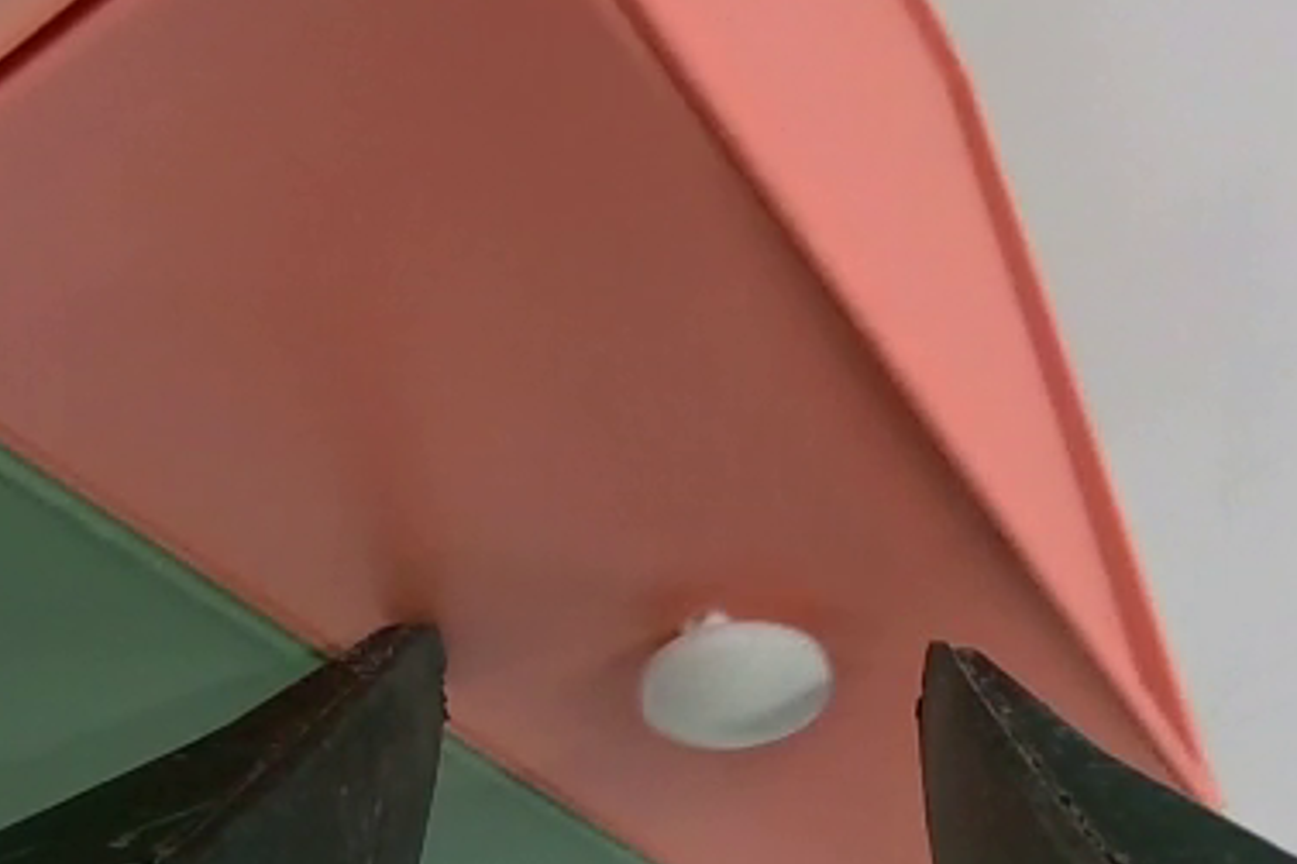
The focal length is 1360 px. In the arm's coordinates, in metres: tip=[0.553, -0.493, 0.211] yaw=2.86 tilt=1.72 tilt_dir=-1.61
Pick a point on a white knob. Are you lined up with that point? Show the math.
White knob: at (734, 683)
Where the gripper would land if it went straight down: (671, 670)
Error right in the picture ≈ 0.007 m
Error up in the picture ≈ 0.002 m
Picture right, in the arm's axes = (cos(yaw), sin(yaw)) = (cos(2.86), sin(2.86)) = (-0.961, 0.278)
Picture up, in the arm's axes = (-sin(yaw), cos(yaw)) = (-0.278, -0.961)
Move = error right · picture right + error up · picture up = 0.007 · (-0.961, 0.278) + 0.002 · (-0.278, -0.961) = (-0.007, 0.000) m
Goal = tip + move = (0.553, -0.493) + (-0.007, 0.000) = (0.546, -0.493) m
Length of the move = √((-0.007)² + 0.000²) = 0.007 m
Lined up (within 0.02 m)? 0.007 < 0.02, so yes
